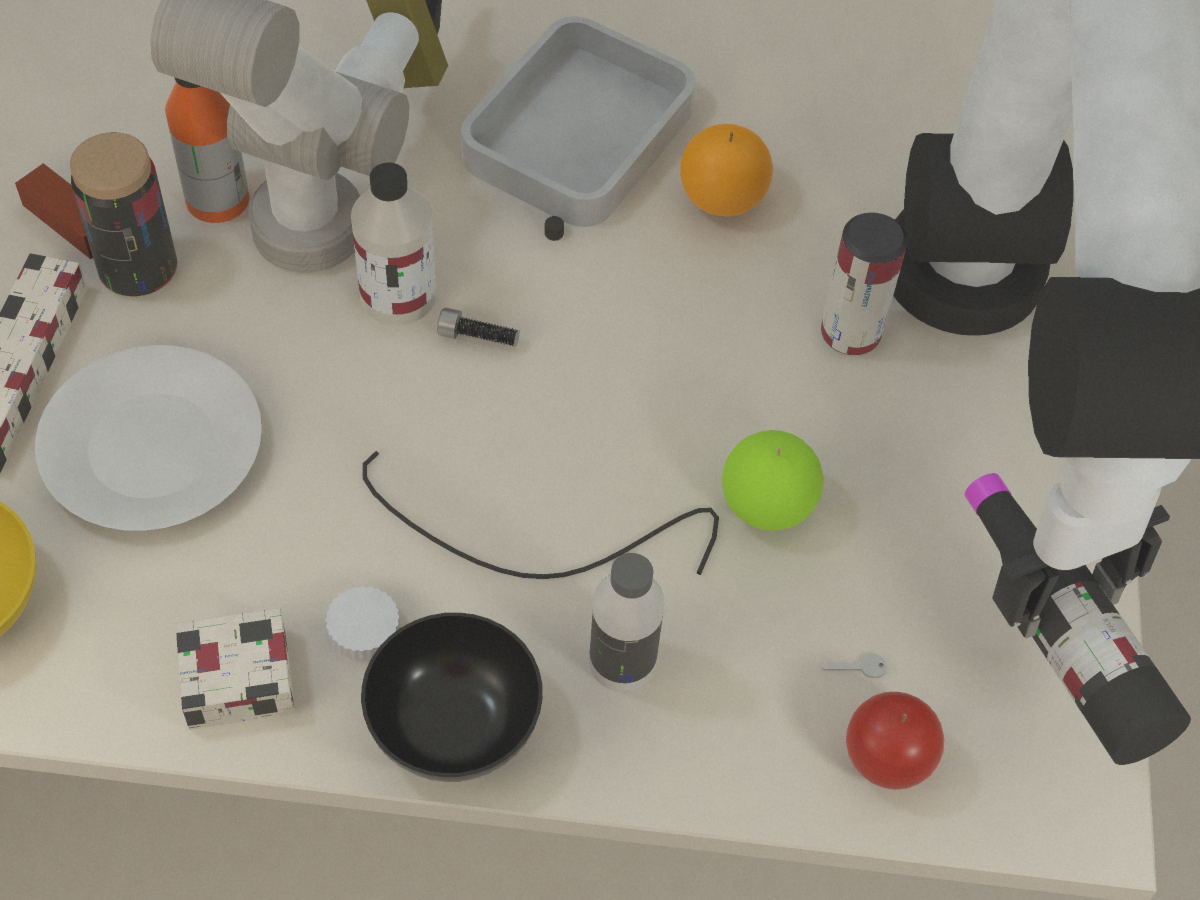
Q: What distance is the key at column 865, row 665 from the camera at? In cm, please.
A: The distance from the camera to the key at column 865, row 665 is 143 cm.
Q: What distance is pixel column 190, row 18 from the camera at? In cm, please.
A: The distance from the camera to pixel column 190, row 18 is 133 cm.
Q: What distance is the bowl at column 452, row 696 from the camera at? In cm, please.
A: The distance from the camera to the bowl at column 452, row 696 is 140 cm.
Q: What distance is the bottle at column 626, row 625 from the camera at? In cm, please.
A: The distance from the camera to the bottle at column 626, row 625 is 133 cm.
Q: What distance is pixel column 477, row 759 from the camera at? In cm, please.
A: The distance from the camera to pixel column 477, row 759 is 137 cm.
